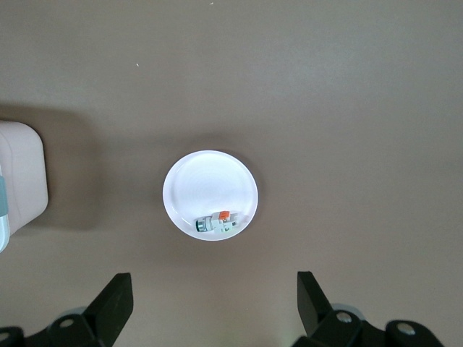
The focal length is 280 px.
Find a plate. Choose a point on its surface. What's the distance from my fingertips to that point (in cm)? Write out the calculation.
Where the fingertips would meet: pixel (214, 276), depth ≈ 16.4 cm
Plate: pixel (207, 182), depth ≈ 54.6 cm
Forward = object depth - fingertip depth = 54.6 - 16.4 = 38.2 cm
Right of the fingertips ≈ -3.8 cm
Down from the fingertips ≈ -4.4 cm
Total distance = √(forward² + right² + down²) = √(38.2² + (-3.8)² + (-4.4)²) = 38.6 cm
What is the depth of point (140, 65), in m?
0.502
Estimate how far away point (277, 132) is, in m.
0.516
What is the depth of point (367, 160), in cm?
51.8
